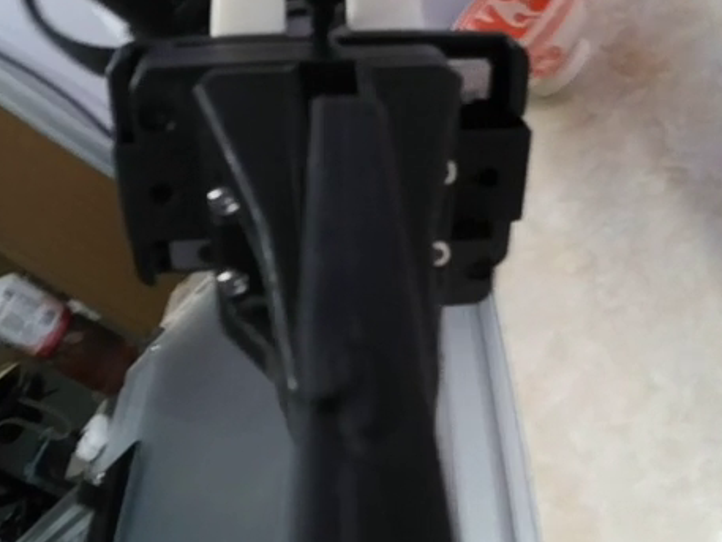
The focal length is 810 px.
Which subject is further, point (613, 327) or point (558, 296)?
point (558, 296)

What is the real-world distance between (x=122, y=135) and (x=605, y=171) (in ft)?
1.009

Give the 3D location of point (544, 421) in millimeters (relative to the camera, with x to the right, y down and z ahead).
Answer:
(83, 68, 356)

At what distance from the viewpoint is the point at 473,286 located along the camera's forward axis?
0.206m

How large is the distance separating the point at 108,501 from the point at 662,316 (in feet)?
1.896

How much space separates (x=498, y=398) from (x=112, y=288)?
1.425m

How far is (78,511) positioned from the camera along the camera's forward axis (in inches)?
30.03

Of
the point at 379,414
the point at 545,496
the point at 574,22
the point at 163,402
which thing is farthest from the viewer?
the point at 163,402

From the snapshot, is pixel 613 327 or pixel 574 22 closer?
pixel 613 327

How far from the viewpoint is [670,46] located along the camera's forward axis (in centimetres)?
43.3

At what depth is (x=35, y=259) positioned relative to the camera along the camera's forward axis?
5.327 feet

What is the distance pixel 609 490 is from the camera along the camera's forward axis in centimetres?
30.4

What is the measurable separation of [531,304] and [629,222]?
66 mm

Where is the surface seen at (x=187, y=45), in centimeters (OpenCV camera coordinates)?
(-4.1, -5.3, 18.2)

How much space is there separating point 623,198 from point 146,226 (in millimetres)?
277

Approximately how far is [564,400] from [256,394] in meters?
0.323

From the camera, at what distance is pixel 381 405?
0.217ft

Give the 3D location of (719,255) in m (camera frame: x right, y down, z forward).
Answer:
(0.152, -0.007, 0.324)

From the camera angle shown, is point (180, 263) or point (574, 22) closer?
point (180, 263)

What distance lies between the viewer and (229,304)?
0.602 ft

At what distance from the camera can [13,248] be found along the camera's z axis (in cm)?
160.3

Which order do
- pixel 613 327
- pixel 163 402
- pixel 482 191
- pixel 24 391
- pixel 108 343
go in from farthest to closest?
1. pixel 24 391
2. pixel 108 343
3. pixel 163 402
4. pixel 613 327
5. pixel 482 191

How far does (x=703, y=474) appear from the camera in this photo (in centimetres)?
27.3
